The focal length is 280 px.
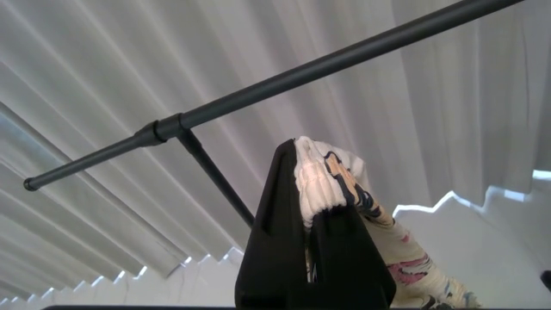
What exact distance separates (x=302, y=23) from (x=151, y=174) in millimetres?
898

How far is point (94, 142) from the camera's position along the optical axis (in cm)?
111.7

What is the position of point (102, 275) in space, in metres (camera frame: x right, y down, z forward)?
(-1.160, 0.796, 1.868)

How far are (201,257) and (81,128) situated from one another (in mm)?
990

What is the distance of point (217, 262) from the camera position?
5.390 ft

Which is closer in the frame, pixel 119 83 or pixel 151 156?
pixel 119 83

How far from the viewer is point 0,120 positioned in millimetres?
1091

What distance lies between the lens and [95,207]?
1.416 m

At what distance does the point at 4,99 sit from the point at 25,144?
23.0cm

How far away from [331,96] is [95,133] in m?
0.925

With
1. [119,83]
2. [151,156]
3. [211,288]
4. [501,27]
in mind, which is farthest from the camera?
[211,288]

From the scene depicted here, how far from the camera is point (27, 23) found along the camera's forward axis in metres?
0.835

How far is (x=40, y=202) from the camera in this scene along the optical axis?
4.556 ft

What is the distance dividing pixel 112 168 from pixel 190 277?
0.819 metres

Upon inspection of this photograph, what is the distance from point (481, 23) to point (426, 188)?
0.703 m

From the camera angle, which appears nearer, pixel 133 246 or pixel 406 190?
pixel 406 190

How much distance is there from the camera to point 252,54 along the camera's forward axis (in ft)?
2.938

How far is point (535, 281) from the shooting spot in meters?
0.982

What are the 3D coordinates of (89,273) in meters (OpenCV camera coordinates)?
(-1.258, 0.787, 1.872)

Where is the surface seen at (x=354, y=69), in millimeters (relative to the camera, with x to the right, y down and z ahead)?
(266, -293, 920)

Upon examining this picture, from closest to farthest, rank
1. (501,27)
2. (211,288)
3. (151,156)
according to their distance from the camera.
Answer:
(501,27)
(151,156)
(211,288)

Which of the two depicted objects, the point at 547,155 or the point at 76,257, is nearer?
the point at 547,155

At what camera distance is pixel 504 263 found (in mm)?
1052
